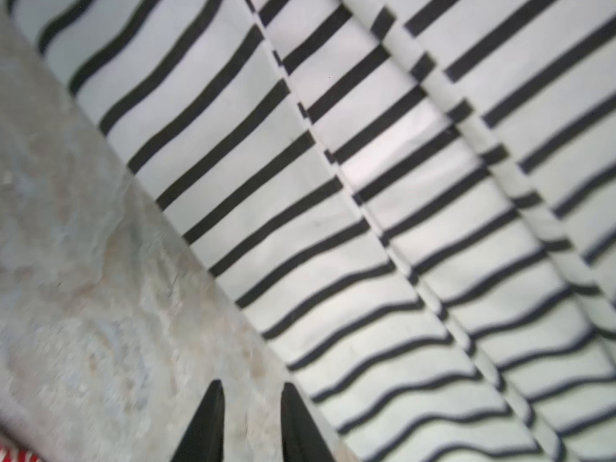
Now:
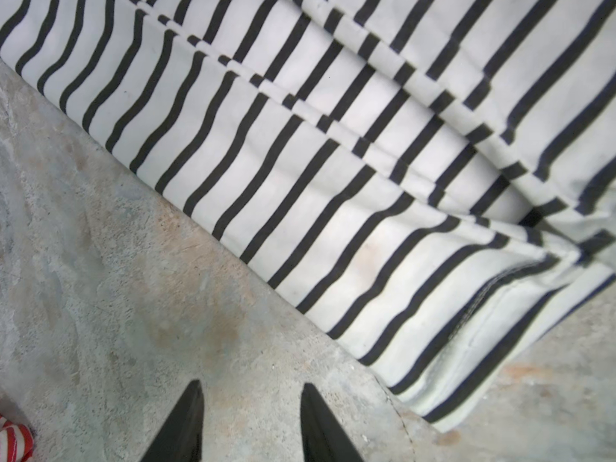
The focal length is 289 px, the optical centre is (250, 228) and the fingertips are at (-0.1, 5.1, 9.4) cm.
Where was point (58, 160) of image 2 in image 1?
[228, 357]
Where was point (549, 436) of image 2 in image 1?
out of view
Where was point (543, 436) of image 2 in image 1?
out of view
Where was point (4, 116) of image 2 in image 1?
[167, 288]
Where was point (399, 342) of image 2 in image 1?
out of view
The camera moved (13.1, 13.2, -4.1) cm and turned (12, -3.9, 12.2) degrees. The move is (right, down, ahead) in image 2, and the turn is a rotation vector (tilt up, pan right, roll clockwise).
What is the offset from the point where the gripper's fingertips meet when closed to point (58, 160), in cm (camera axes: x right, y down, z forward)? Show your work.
In image 1: (228, 357)
Lens distortion: small
Corrected for the turn = (228, 357) rotated by (-12, 3.9, -12.2) degrees = (284, 438)
Disparity in y = 438 - 160 = 278 px
Pixels from centre = 438 - 228 = 210 px
Depth = (focal length * move down - pixels from centre * move ahead) / disparity = (289 * 13.2 - 210 * (-4.1)) / 278 = (3814.8 - (-861)) / 278 = 4675.8 / 278 = 16.8 cm
Right of the camera: about -11.2 cm
Down from the camera: about -3.8 cm
Offset = (right, down, depth) - fingertips = (-11.2, -3.8, 16.8) - (-0.1, 5.1, 9.4) = (-11.1, -8.9, 7.4) cm
Between the fingers? no
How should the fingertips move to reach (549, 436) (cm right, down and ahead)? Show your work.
In image 1: out of view, so can't triangulate
Depth by eye: about 13.2 cm
Right of the camera: about 13.8 cm
Down from the camera: about 8.9 cm
Offset = (right, down, depth) - fingertips = (13.8, 8.9, 13.2) - (-0.1, 5.1, 9.4) = (13.9, 3.8, 3.8) cm
Between the fingers? no
